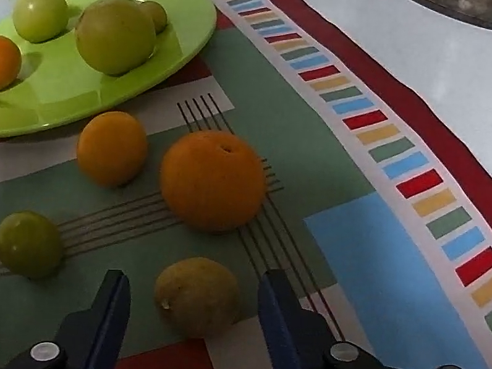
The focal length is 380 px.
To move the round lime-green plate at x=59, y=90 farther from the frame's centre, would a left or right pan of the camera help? right
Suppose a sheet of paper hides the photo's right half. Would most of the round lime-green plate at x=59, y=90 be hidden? no
